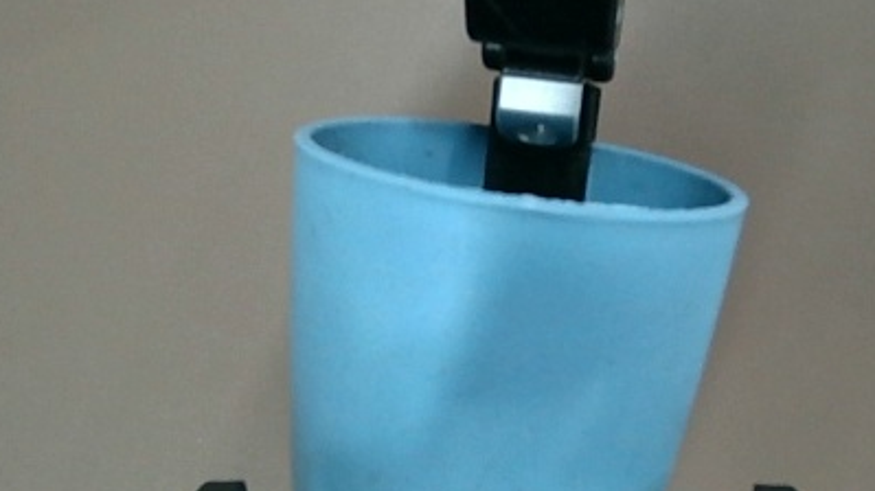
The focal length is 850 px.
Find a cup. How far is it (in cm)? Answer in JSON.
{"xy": [498, 349], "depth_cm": 14.6}
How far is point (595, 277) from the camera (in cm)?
14.4
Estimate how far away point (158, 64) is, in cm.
51.2
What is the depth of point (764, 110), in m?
0.548
